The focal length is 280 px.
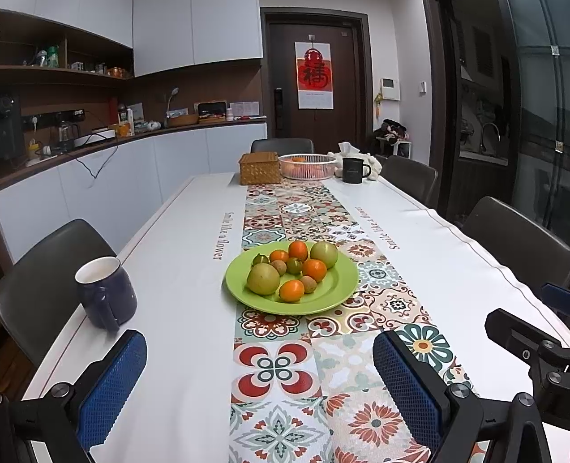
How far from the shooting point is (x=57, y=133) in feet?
3.838

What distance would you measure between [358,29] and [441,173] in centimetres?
153.7

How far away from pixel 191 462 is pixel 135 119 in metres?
2.582

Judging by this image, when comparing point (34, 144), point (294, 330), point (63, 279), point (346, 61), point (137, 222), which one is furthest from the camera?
point (346, 61)

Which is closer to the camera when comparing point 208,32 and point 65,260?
point 65,260

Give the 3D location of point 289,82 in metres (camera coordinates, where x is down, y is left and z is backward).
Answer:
(-1.379, -0.072, -2.288)

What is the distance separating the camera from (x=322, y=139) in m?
2.532

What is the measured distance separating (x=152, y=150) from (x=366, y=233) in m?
1.832

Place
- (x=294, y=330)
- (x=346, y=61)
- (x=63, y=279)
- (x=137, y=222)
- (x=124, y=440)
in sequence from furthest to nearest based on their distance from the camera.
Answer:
(x=346, y=61) → (x=137, y=222) → (x=63, y=279) → (x=294, y=330) → (x=124, y=440)

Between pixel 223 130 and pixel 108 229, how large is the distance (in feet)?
3.789

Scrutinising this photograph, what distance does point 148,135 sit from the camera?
1793 millimetres

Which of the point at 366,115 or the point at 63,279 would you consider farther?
the point at 366,115

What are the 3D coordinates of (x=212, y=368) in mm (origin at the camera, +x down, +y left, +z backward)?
(163, 85, -291)

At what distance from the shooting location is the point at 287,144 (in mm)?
1548

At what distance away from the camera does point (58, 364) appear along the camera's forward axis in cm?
25.6

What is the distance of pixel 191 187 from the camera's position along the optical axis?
1095mm

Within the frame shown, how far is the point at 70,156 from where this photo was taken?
2.999 feet

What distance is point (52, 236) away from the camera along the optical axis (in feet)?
1.427

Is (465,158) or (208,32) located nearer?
(208,32)

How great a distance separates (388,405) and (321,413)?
75 mm

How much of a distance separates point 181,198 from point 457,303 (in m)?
0.904

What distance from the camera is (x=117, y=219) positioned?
134.1 centimetres

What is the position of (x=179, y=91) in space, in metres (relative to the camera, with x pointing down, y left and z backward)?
(-1.229, 0.870, -2.034)
